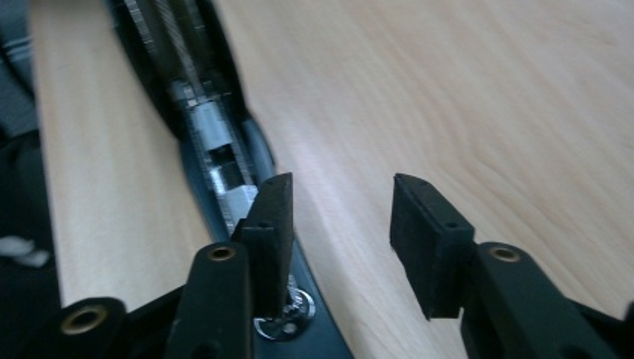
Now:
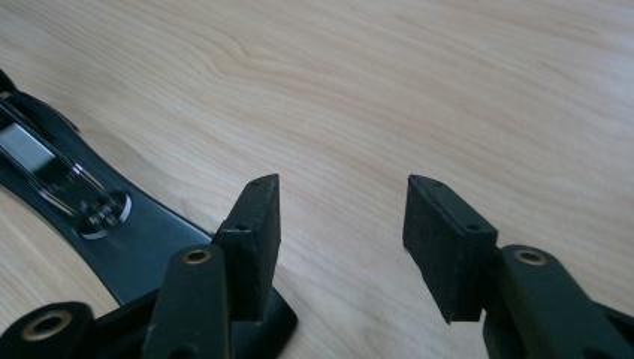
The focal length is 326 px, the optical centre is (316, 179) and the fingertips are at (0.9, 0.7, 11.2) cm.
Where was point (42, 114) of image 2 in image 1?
[257, 143]
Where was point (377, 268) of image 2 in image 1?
out of view
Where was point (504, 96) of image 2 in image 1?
out of view
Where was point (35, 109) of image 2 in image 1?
[253, 136]
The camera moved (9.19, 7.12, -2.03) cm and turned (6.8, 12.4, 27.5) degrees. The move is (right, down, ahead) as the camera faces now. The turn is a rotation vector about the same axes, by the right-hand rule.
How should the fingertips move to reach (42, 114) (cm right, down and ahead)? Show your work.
Match in image 1: (257, 143)
Lens distortion: small
With the camera's turn undone = (257, 143) rotated by (-6.8, -12.4, -27.5) degrees = (181, 230)
Parallax in x = 181 − 42 = 139 px
Pixels from centre = 181 − 316 = -135 px
Depth = (focal length × move right − pixels from centre × move ahead) ÷ parallax = (326 × 9.19 − (-135) × (-2.03)) ÷ 139 = (2995.94 − 274.05) ÷ 139 = 2721.89 ÷ 139 = 19.6 cm
Right of the camera ≈ -16.7 cm
Down from the camera ≈ -3.9 cm
From the fingertips = (right, down, depth) − fingertips = (-16.7, -3.9, 19.6) − (0.9, 0.7, 11.2) = (-17.6, -4.6, 8.4) cm
If I closed now, would that point be between the fingertips? no
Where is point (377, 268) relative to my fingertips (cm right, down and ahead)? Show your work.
Match in image 1: out of view, so can't triangulate
Depth ≈ 15.8 cm
Right of the camera = (x − centre x) × depth ÷ focal length = (377 − 316) × 15.8 ÷ 326 = 3.0 cm
Down from the camera = (y − centre y) × depth ÷ focal length = (268 − 179) × 15.8 ÷ 326 = 4.3 cm
From the fingertips = (right, down, depth) − fingertips = (3.0, 4.3, 15.8) − (0.9, 0.7, 11.2) = (2.1, 3.6, 4.6) cm
If I closed now, would that point be between the fingertips? no
